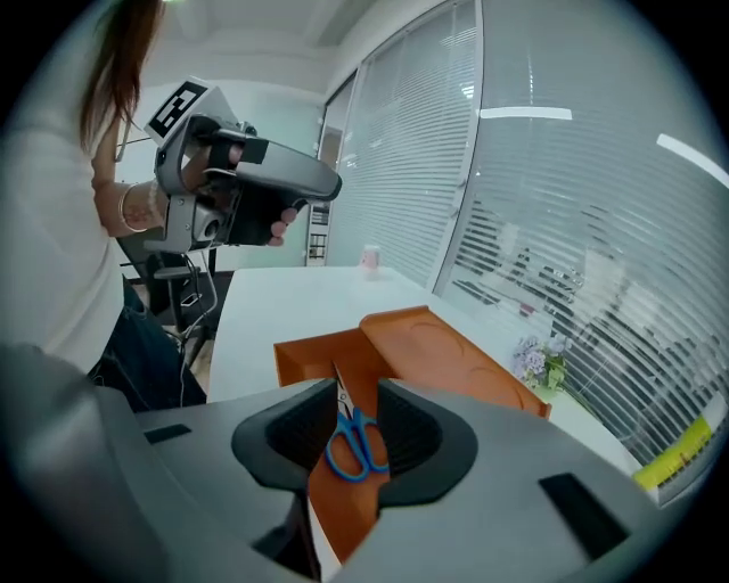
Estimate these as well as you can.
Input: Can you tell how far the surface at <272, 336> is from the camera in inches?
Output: about 10.3 in
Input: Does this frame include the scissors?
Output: yes
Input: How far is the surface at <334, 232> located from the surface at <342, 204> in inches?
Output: about 9.0 in
